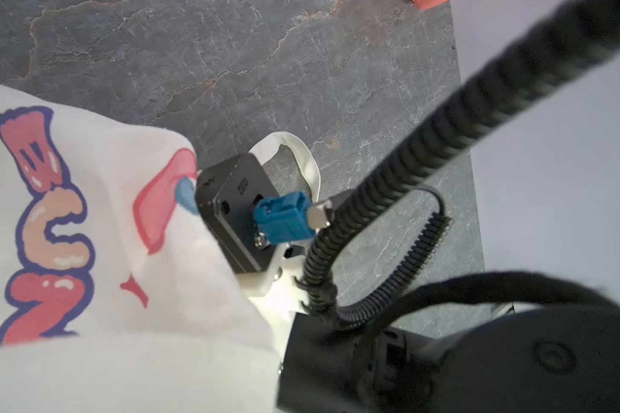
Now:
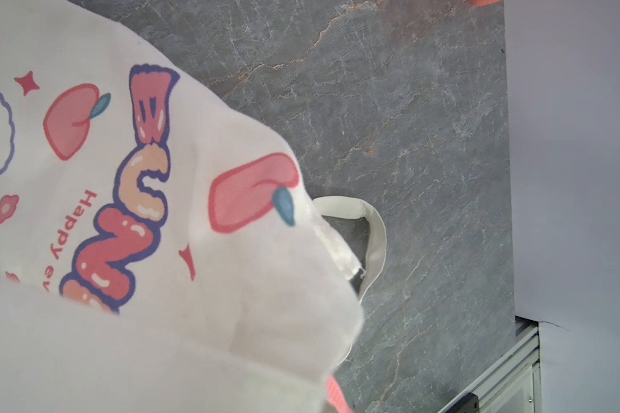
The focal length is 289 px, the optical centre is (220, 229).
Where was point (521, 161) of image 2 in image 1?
[479, 146]
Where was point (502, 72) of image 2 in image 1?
[455, 66]
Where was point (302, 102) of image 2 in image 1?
[266, 102]
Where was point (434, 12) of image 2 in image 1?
[384, 17]
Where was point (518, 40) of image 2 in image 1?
[466, 37]
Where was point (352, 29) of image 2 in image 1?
[308, 36]
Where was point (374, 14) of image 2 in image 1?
[327, 22]
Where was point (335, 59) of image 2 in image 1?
[294, 63]
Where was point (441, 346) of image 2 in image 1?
[416, 321]
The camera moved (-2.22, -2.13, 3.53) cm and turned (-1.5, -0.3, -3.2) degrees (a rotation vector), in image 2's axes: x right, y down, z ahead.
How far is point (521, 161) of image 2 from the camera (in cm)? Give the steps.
Same point in image 1: (479, 146)
Lens distortion: small
Corrected for the turn = (479, 146) rotated by (1.5, 0.3, 3.2) degrees = (488, 152)
Parallax in x = 488 - 521 = -33 px
Pixels from centre = 488 - 220 = 268 px
Depth = (focal length * move right - pixels from centre * move ahead) / parallax = (289 * (-2.22) - 268 * 3.53) / (-33) = (-641.58 - 946.04) / (-33) = -1587.62 / (-33) = 48.1 cm
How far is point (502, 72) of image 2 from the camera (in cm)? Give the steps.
Same point in image 1: (455, 66)
Lens distortion: small, but non-square pixels can throw off triangulation
Estimated depth: about 44.7 cm
